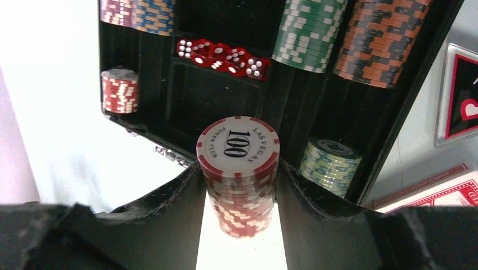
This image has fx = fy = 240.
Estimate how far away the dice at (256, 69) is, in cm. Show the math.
Physical size: about 1.7 cm
Edges: (254, 78), (259, 57)
Size in the image = sqrt((259 - 254)^2 + (78 - 57)^2) = 22 px
Distance from the camera = focal length * physical size / size in the image = 240 * 1.7 / 22 = 18.5 cm
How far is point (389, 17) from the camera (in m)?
0.130
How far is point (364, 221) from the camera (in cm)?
4.1
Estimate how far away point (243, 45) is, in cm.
20.3
